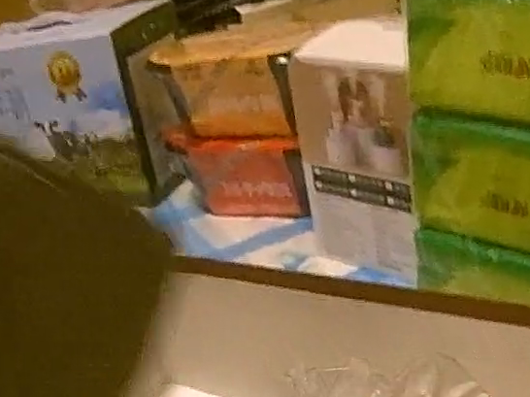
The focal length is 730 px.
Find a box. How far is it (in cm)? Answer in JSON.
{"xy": [347, 72], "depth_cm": 51.6}
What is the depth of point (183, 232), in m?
0.711
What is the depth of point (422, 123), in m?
0.458
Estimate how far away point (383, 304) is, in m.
0.380
